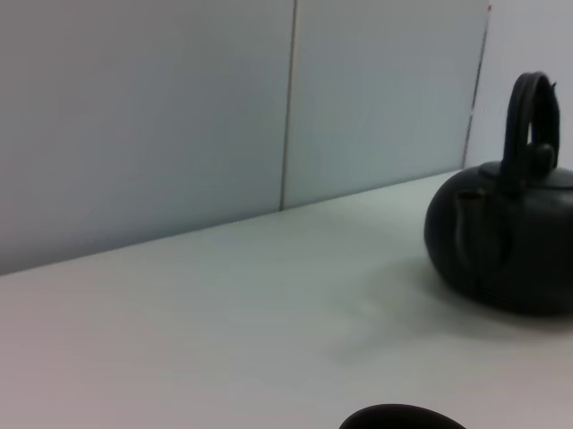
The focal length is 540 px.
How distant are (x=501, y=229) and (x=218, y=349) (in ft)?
0.604

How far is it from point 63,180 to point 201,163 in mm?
123

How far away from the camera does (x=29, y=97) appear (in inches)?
14.65

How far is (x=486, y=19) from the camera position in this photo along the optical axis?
77.6 cm

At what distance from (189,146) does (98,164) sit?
8.2 centimetres

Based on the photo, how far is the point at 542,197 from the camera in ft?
1.119

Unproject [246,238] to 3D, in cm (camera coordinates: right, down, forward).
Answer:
(-3.0, 1.9, 48.5)

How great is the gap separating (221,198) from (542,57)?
0.512 metres

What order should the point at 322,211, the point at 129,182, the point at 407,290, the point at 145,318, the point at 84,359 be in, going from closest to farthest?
the point at 84,359, the point at 145,318, the point at 407,290, the point at 129,182, the point at 322,211

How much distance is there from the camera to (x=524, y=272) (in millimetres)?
338

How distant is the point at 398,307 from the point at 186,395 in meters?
0.163

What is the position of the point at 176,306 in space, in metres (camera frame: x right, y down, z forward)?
(-0.067, 0.058, 0.352)

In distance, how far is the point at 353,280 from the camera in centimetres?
40.8

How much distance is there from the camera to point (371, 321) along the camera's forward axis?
346 mm

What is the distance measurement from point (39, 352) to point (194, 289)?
11.1 cm

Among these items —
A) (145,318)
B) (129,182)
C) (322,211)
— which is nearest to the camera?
(145,318)

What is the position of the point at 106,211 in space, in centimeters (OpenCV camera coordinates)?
(-13.8, -0.4, 43.4)

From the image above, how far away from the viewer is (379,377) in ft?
0.941

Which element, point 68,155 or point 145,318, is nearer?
point 145,318

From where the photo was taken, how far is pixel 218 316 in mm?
341

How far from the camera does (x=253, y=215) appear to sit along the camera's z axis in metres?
0.548

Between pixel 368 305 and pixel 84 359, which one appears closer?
pixel 84 359

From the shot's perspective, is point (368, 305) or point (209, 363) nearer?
point (209, 363)
